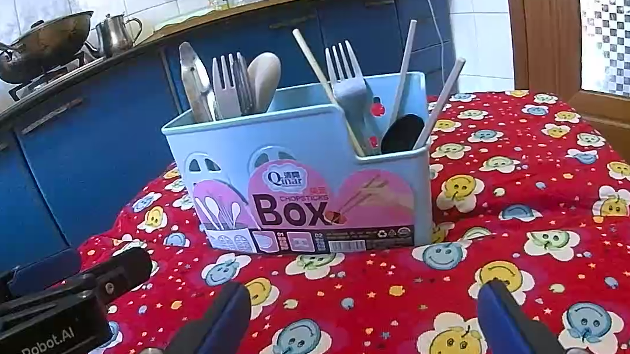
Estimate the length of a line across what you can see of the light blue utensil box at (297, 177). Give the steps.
Real size: about 12.7 cm
Edges: (290, 87), (304, 254)
Apparent size = sqrt((304 - 290)^2 + (254 - 87)^2) = 168 px
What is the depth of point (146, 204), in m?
0.370
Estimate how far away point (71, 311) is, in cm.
8.8
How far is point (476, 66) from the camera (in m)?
1.510
